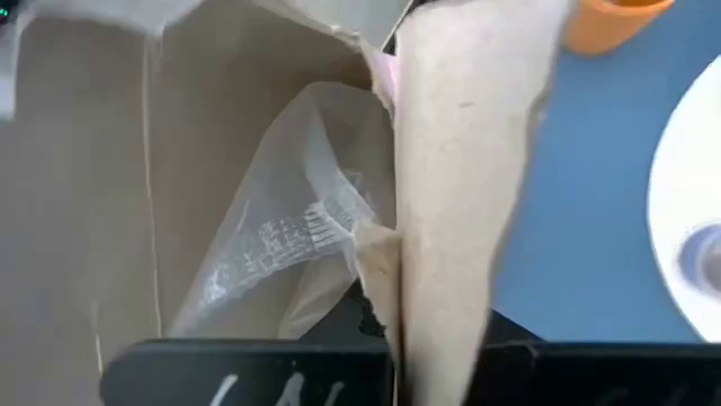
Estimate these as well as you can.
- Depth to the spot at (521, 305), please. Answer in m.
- About 0.337 m
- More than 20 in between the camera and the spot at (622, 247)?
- No
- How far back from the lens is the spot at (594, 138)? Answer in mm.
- About 330 mm
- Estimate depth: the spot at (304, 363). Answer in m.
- About 0.035 m
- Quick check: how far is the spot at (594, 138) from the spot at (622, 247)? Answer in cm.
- About 10.1 cm
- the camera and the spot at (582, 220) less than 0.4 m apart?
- Yes
